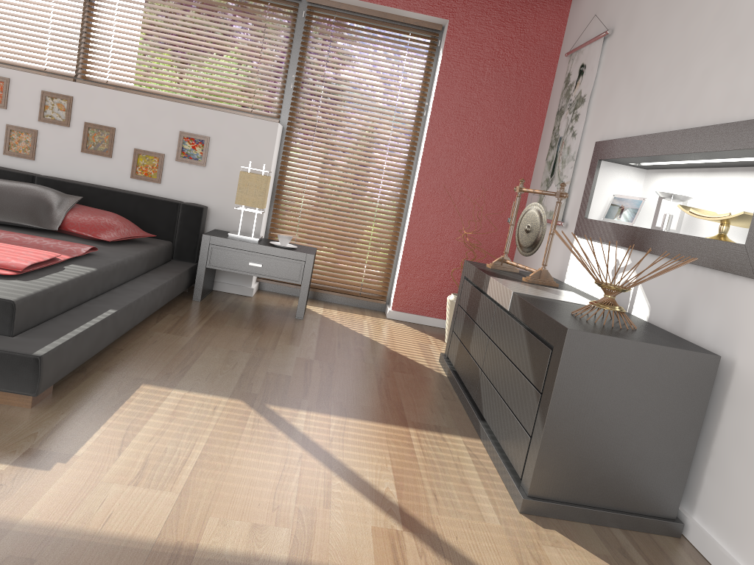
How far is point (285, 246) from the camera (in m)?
4.194
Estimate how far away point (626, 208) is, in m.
3.294
